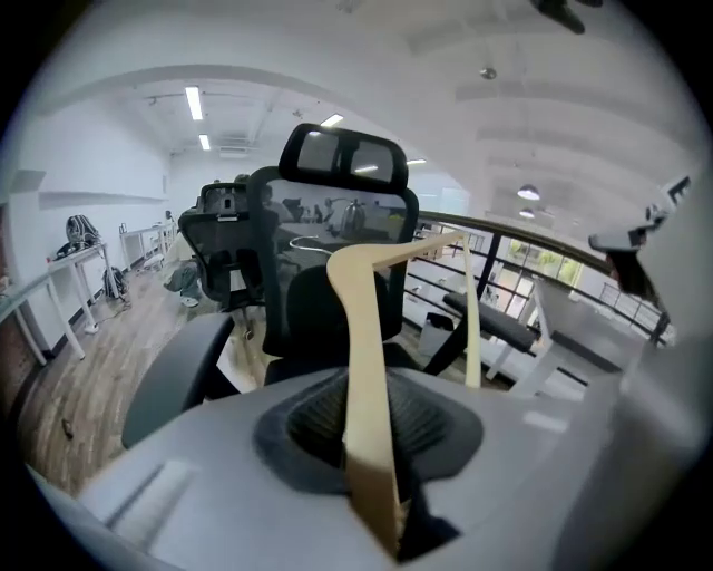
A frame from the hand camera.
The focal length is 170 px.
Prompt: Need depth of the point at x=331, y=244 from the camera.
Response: Around 46.2cm

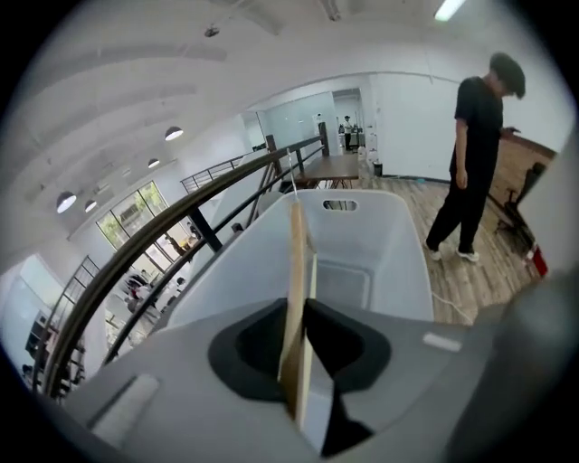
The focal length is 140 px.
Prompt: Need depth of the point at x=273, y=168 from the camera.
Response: Around 337.6cm

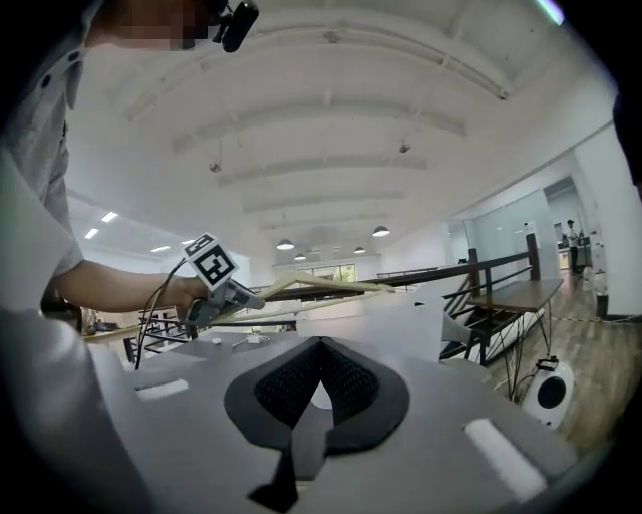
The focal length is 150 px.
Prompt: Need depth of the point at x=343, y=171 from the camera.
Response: Around 345.8cm

